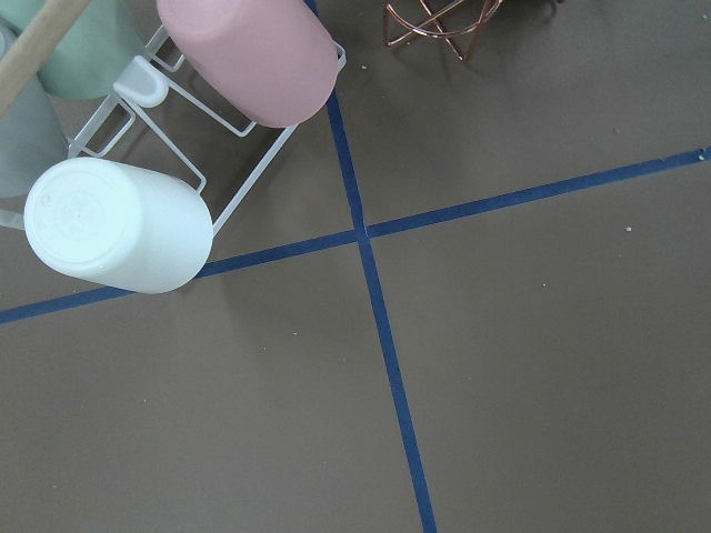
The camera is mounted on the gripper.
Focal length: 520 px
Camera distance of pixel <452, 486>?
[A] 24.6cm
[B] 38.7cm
[B] 38.7cm
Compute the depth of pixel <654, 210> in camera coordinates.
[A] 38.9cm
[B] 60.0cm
[A] 38.9cm
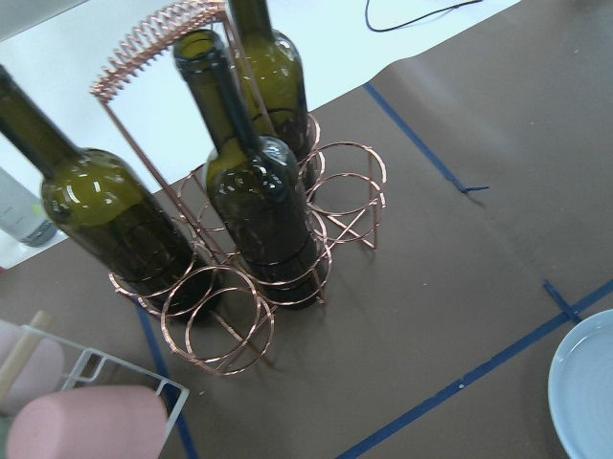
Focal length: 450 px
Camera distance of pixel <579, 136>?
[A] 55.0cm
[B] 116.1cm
[A] 55.0cm
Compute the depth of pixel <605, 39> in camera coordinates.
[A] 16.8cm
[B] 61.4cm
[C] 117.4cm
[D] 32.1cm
[B] 61.4cm
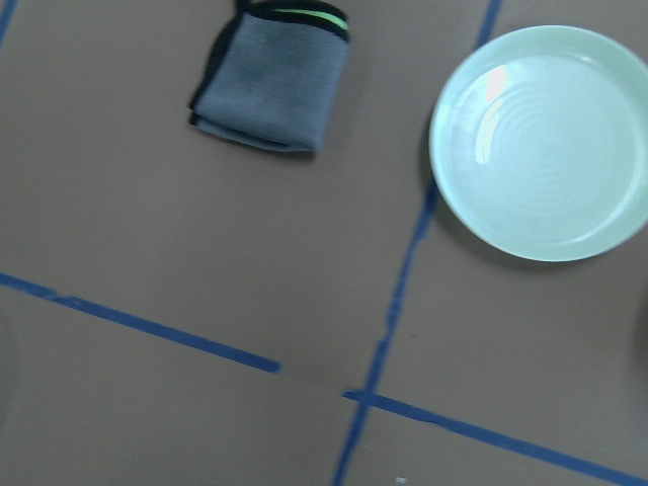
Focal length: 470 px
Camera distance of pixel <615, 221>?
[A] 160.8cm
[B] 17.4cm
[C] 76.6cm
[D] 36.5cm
[D] 36.5cm
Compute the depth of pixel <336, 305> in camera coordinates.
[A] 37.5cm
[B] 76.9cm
[A] 37.5cm
